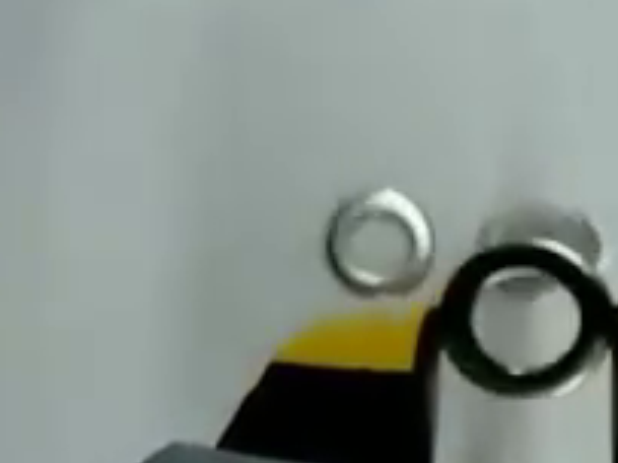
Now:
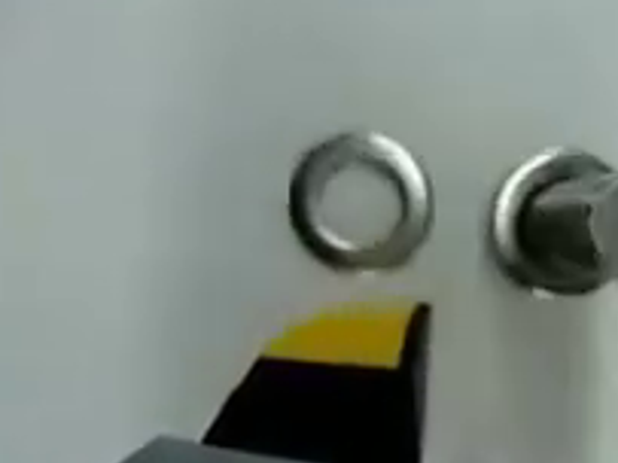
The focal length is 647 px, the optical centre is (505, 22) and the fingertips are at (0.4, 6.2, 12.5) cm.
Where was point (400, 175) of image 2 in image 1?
[409, 224]
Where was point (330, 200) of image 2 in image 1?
[357, 246]
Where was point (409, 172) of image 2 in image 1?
[416, 221]
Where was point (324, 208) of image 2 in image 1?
[352, 252]
